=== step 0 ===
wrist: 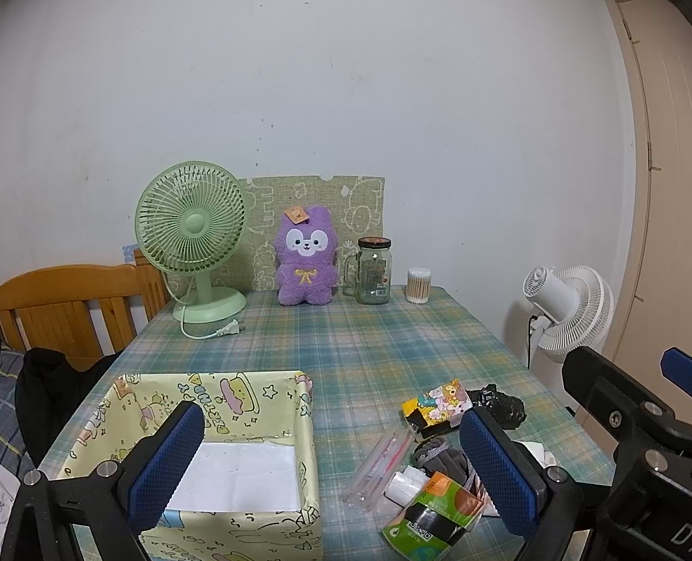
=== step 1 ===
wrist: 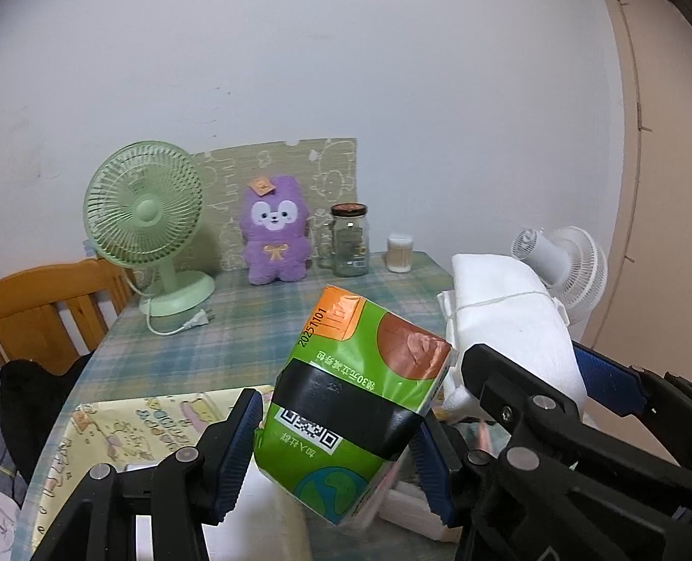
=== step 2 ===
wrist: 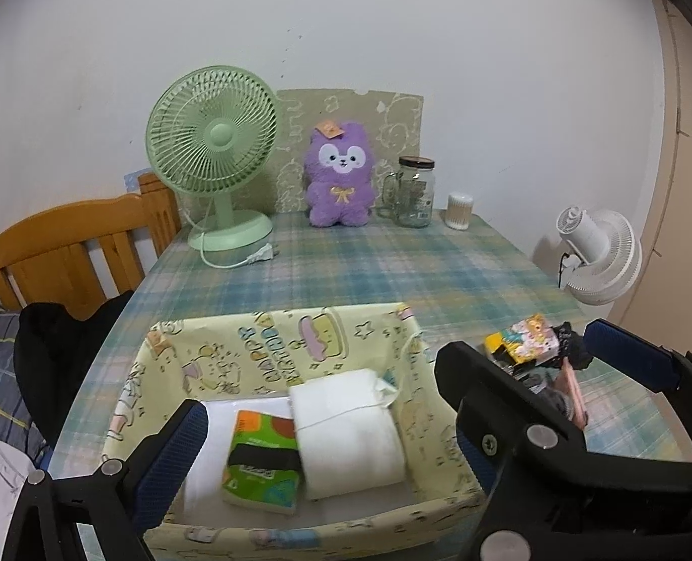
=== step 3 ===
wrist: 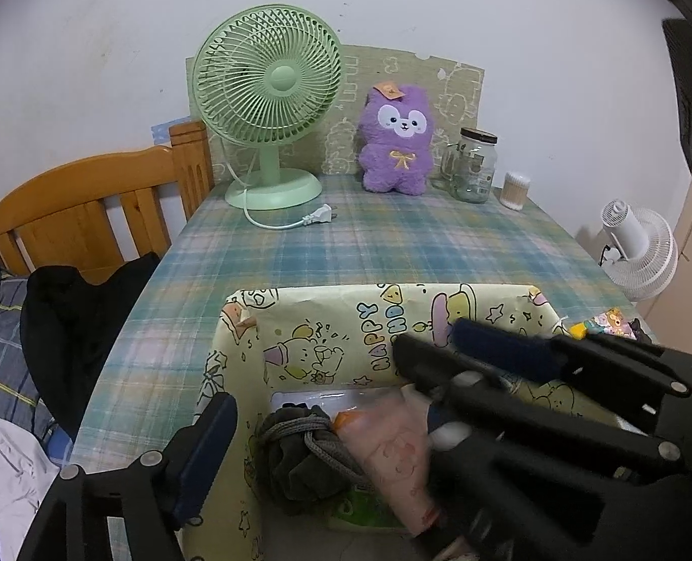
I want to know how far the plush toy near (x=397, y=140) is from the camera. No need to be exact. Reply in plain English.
The image puts the plush toy near (x=397, y=140) at a depth of 502mm.
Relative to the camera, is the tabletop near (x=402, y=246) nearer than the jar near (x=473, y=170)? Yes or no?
yes
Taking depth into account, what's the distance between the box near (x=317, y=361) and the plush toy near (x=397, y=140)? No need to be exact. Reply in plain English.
A straight line from the box near (x=317, y=361) to the plush toy near (x=397, y=140) would be 449mm long.
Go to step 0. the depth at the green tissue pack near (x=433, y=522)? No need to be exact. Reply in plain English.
Measured from the camera, the green tissue pack near (x=433, y=522) is 178mm away.
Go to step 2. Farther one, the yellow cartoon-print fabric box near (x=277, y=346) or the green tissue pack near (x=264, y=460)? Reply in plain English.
Ranking the yellow cartoon-print fabric box near (x=277, y=346) and the green tissue pack near (x=264, y=460) by depth, the farther comes out as the yellow cartoon-print fabric box.
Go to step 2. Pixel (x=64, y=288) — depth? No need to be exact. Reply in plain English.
Pixel (x=64, y=288) is at a depth of 621mm.
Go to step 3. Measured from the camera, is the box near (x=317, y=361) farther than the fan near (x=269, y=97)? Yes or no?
no
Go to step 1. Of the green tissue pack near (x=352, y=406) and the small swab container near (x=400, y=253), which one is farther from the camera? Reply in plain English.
Of the small swab container near (x=400, y=253) and the green tissue pack near (x=352, y=406), the more remote from the camera is the small swab container.
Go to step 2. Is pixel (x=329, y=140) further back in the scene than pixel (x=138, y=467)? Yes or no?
yes
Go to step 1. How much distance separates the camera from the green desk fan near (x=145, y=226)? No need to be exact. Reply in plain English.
From the look of it, the green desk fan near (x=145, y=226) is 409mm from the camera.
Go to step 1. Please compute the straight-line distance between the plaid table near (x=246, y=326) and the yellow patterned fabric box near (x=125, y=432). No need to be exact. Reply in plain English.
Taking depth into account, the plaid table near (x=246, y=326) and the yellow patterned fabric box near (x=125, y=432) are 288mm apart.
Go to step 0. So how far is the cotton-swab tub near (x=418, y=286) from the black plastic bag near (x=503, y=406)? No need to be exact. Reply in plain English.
From the cotton-swab tub near (x=418, y=286) to the black plastic bag near (x=503, y=406) it is 399mm.
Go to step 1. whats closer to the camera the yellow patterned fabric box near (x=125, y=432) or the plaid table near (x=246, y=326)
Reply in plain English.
Of the plaid table near (x=246, y=326) and the yellow patterned fabric box near (x=125, y=432), the one nearer the lens is the yellow patterned fabric box.
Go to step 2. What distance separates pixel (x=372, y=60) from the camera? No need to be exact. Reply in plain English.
The depth of pixel (x=372, y=60) is 537mm.
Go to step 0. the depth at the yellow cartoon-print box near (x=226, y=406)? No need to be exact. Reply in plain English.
From where the picture was taken, the yellow cartoon-print box near (x=226, y=406) is about 266mm away.
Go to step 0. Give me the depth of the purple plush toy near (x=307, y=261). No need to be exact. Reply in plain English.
Seen from the camera, the purple plush toy near (x=307, y=261) lies at a depth of 658mm.
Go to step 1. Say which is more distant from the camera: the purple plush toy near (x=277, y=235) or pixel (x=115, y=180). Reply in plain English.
In terms of distance to the camera, between the purple plush toy near (x=277, y=235) and pixel (x=115, y=180) the larger belongs to the purple plush toy near (x=277, y=235).
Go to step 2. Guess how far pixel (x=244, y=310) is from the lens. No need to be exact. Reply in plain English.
The depth of pixel (x=244, y=310) is 378mm.
